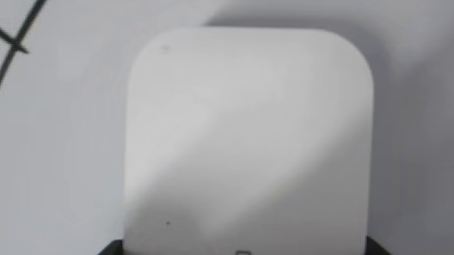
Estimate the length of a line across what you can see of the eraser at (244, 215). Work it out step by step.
Actual span ≈ 5.9 cm
Opposite edges: (125, 211), (366, 220)
Span in the image = √((366 − 125)² + (220 − 211)²) = 241 px
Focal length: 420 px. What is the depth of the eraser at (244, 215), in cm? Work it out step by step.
Distance from the camera = focal length × actual span / span in the image = 420 × 5.9 / 241 = 10.3 cm
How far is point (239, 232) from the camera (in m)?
0.101
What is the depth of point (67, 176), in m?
0.161
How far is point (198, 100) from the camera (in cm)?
10.1
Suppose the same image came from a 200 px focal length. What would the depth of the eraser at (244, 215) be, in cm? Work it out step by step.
Distance from the camera = focal length × actual span / span in the image = 200 × 5.9 / 241 = 4.9 cm
